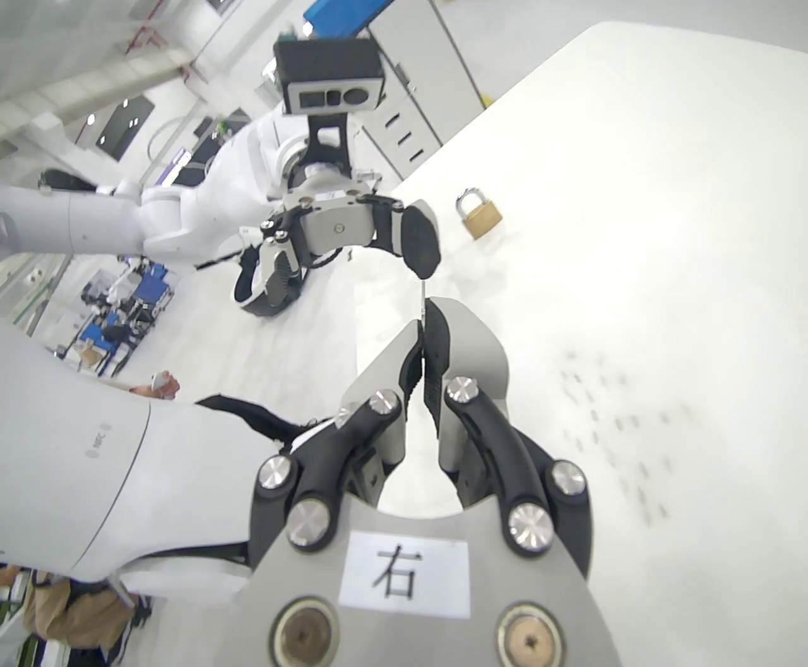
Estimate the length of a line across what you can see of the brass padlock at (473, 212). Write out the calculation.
Actual size ≈ 3.9 cm
Edge pixels: (462, 220), (490, 201)
Size in pixels = sqrt((490 - 462)^2 + (220 - 201)^2) = 34 px
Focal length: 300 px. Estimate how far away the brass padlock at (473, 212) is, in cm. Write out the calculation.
Depth = focal length * actual size / size in pixels = 300 * 3.9 / 34 = 34.4 cm
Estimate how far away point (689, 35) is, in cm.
32.5
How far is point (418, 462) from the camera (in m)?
0.284
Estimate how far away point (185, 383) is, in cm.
293.6
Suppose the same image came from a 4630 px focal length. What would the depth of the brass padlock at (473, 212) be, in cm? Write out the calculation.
Depth = focal length * actual size / size in pixels = 4630 * 3.9 / 34 = 531.1 cm
